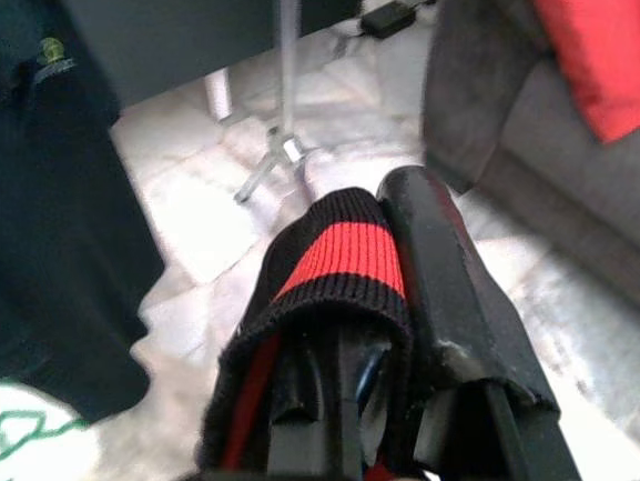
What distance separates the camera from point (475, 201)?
3.522 ft

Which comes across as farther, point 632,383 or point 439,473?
point 632,383

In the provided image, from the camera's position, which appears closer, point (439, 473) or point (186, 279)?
point (439, 473)

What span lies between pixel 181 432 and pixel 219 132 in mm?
738

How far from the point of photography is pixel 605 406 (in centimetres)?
81.6

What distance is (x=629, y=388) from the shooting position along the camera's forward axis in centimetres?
83.5

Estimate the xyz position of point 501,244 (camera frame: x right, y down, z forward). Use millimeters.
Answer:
(407, 9, 1003)

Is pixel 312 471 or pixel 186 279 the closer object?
pixel 312 471

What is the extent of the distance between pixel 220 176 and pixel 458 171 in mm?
563

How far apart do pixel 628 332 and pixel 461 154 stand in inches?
19.06

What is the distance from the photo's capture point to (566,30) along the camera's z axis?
605mm

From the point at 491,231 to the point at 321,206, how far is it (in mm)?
1021

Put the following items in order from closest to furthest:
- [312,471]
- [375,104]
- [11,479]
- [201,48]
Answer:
[312,471] < [11,479] < [201,48] < [375,104]

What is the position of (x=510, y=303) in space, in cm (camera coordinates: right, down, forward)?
(3.3, 1.1, 7.7)

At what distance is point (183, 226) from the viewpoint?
1002 millimetres

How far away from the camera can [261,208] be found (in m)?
1.036

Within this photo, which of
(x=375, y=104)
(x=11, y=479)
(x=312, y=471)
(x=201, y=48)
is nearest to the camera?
(x=312, y=471)

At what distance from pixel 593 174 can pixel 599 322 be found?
0.344 metres

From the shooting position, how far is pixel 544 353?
86.6 centimetres

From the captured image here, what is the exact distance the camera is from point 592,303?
3.042 ft

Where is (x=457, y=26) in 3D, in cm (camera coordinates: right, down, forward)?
(25.4, -39.5, 81.4)

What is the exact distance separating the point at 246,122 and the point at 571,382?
95.8 cm

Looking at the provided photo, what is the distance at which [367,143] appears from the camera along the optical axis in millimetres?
1175
